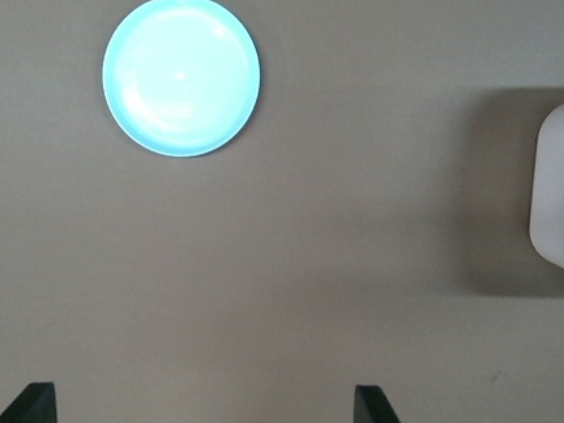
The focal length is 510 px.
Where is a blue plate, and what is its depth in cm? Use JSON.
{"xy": [182, 76], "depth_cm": 60.4}
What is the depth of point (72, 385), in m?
0.671
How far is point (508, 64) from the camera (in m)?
0.598
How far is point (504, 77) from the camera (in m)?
0.600
